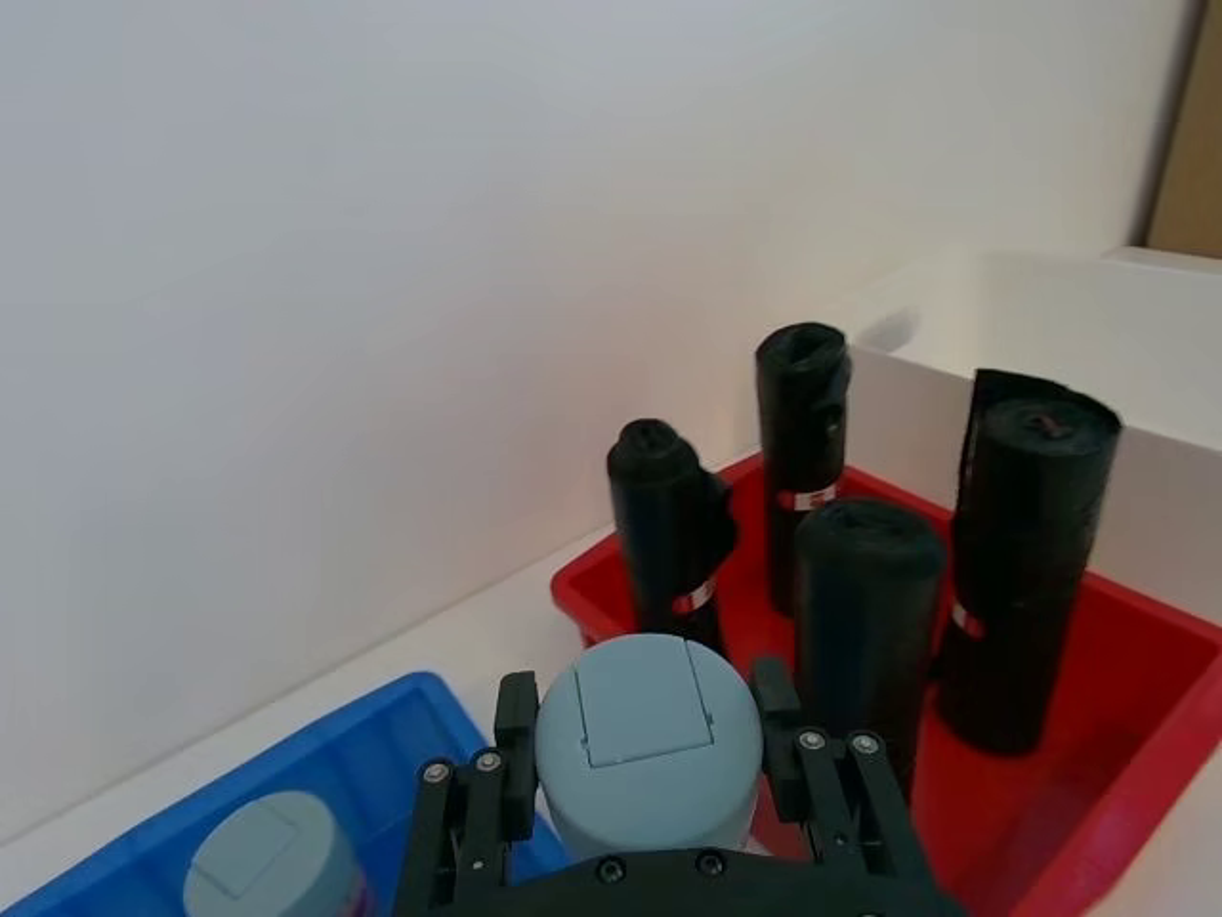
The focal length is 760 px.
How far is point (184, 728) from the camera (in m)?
0.395
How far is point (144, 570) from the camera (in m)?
0.353
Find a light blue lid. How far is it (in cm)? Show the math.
Location: (646, 742)
Edge pixels: (537, 753), (761, 734)
Size in the image = √((761 − 537)² + (753 − 734)²) = 225 px
Actual size ≈ 5.0 cm
Distance = focal length × actual size ÷ size in the image = 760 × 5.0 ÷ 225 = 16.9 cm
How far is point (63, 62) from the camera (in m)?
0.274
